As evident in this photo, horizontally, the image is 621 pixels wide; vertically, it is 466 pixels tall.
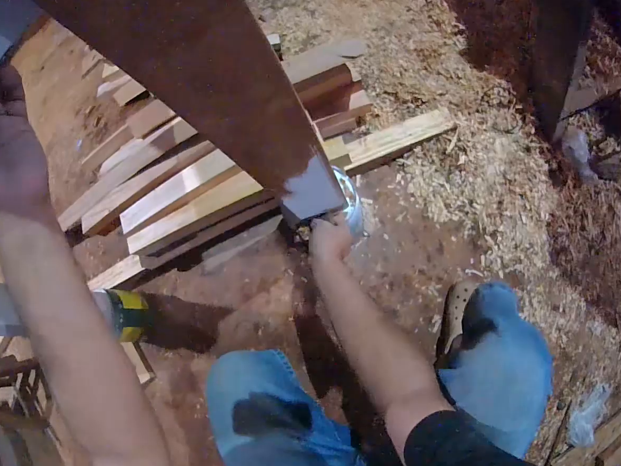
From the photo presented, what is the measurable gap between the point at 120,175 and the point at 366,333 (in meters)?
0.814

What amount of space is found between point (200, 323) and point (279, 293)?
0.269m

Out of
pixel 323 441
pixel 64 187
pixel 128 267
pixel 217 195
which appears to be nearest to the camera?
pixel 323 441

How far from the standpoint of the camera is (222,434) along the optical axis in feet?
1.457

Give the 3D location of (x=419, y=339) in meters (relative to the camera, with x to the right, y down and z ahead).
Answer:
(0.275, 0.261, 0.746)

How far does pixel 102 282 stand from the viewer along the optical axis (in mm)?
927

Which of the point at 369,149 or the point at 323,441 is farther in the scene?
the point at 369,149

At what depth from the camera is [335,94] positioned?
2.596ft

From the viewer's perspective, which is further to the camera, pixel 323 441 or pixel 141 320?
pixel 141 320

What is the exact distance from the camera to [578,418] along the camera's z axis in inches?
22.44

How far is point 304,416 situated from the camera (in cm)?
45.8

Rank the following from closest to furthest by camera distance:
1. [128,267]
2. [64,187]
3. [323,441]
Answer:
[323,441] < [128,267] < [64,187]

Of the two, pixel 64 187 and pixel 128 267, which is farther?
pixel 64 187

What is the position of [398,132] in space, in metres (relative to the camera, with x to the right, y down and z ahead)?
(0.238, -0.273, 0.827)

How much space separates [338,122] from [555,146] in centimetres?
66.4

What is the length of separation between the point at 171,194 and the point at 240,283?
31.7 centimetres

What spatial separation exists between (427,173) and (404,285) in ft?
1.020

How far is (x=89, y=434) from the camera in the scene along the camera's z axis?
0.194 m

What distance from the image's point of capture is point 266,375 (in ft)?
1.629

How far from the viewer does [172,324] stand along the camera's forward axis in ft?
3.058

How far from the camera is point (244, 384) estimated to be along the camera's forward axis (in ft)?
1.569

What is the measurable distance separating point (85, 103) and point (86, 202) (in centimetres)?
84.2

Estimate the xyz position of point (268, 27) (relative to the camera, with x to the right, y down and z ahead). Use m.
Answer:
(-0.159, -0.823, 1.098)
